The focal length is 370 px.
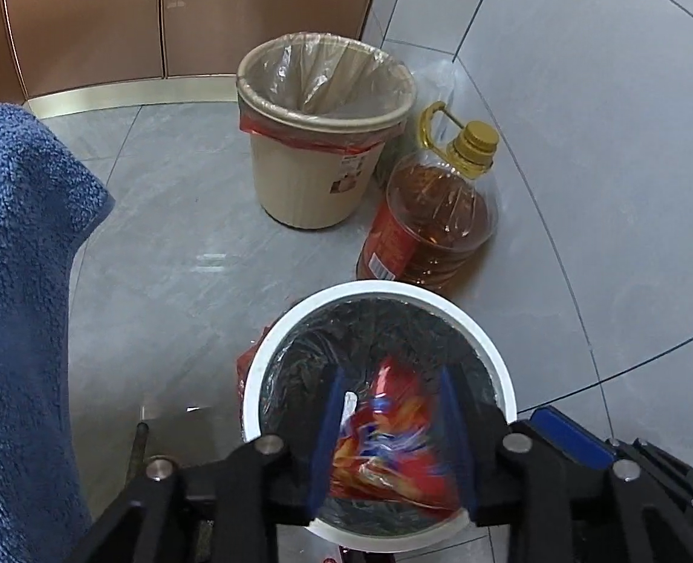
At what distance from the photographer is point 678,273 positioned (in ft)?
0.692

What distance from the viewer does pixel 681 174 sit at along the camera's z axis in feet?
0.654

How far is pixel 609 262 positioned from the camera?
11.45 inches

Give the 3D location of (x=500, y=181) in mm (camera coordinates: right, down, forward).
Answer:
(212, -141, 471)

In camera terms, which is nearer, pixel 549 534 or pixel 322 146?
pixel 549 534

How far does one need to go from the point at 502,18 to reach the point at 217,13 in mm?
566

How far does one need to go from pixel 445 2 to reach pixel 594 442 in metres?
0.640

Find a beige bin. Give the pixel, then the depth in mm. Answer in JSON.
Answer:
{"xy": [308, 160], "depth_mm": 502}

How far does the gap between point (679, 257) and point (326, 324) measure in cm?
32.6

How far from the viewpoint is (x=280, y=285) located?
0.625 m

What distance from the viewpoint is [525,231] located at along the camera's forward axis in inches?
16.60

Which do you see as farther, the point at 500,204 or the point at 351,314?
the point at 500,204

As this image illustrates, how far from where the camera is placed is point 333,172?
0.529 meters

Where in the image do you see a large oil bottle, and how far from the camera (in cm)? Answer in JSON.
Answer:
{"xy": [435, 221], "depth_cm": 45.6}

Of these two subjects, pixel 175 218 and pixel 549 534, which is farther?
pixel 175 218

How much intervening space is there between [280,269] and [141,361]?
0.948ft

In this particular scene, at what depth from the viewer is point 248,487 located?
66 millimetres

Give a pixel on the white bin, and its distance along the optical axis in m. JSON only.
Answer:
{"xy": [289, 335], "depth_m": 0.318}

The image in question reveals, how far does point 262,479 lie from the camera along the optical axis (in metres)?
0.069

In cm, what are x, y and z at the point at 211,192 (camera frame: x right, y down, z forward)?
(-27.1, -17.5, 69.1)
